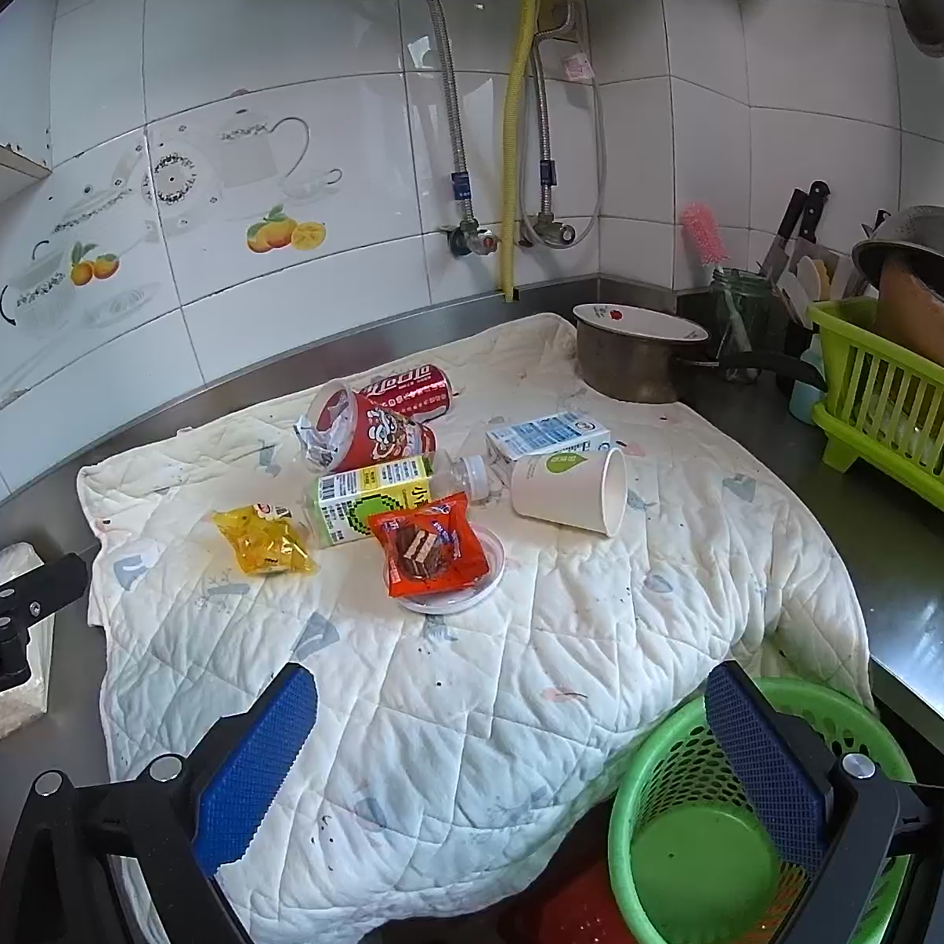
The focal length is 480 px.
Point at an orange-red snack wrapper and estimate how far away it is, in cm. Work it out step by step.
Pixel: (432, 547)
Edges: (387, 559), (476, 536)
Size in pixels = √((476 - 387)² + (559 - 536)²) = 92 px
Real size ≈ 6.7 cm
Depth = focal length · real size / size in pixels = 480 · 6.7 / 92 = 35.0 cm
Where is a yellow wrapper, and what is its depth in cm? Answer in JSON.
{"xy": [266, 540], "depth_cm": 37.5}
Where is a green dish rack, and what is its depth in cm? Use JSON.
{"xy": [902, 396], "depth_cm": 35.2}
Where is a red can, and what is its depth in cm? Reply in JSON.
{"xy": [419, 392], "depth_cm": 54.4}
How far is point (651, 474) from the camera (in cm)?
46.9
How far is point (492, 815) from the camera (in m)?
0.25
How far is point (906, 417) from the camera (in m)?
0.36
